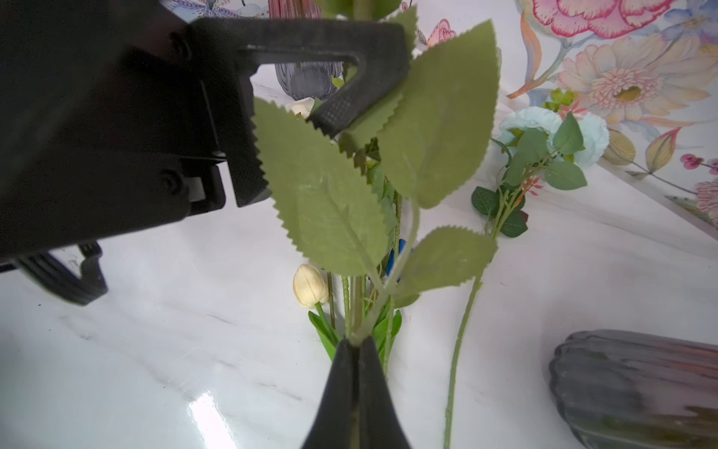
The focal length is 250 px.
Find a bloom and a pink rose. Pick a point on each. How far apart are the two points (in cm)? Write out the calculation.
Bloom: pixel (632, 78), depth ≈ 30.3 cm
Pink rose: pixel (609, 17), depth ≈ 28.9 cm
Difference across the image ≈ 7.2 cm
Depth difference = 30.3 − 28.9 = 1.4 cm
Distance = √(difference across the image² + depth difference²) = √(7.2² + 1.4²) = 7.3 cm
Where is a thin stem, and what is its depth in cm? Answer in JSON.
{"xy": [450, 415], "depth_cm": 23.7}
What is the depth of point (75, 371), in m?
0.259
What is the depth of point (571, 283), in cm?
28.3
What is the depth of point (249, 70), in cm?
9.2
